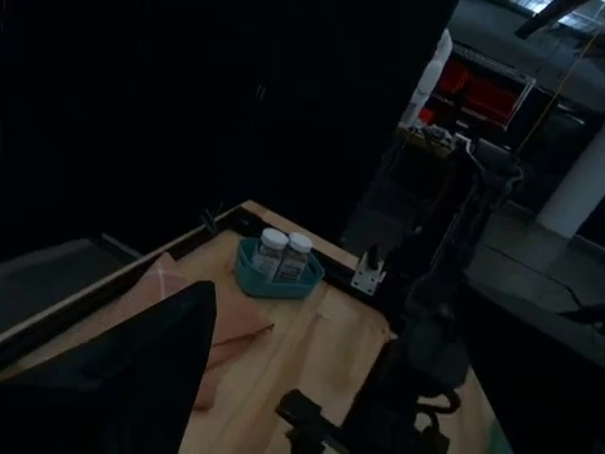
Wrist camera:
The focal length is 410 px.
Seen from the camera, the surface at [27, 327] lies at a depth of 45.4 centimetres.
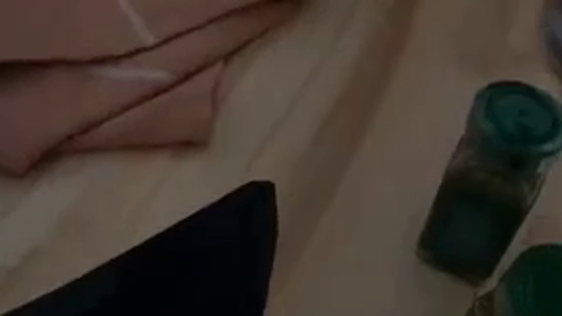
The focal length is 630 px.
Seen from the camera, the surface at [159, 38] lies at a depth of 40.7 centimetres.
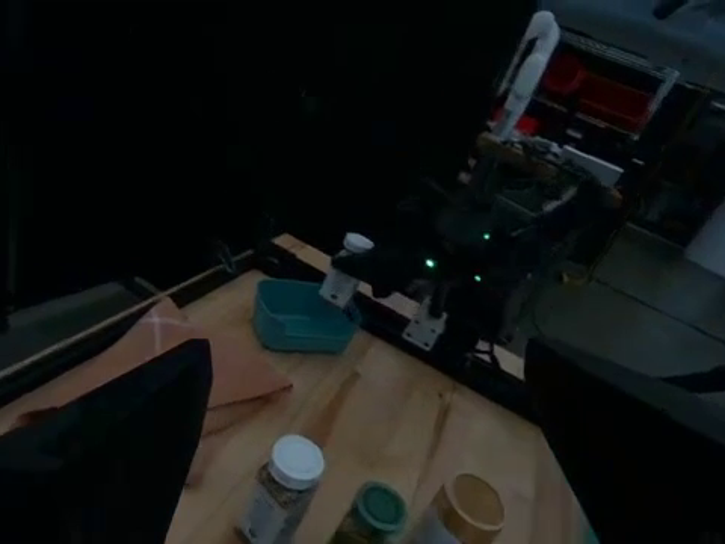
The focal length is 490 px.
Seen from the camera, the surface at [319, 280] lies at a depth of 88.4 centimetres.
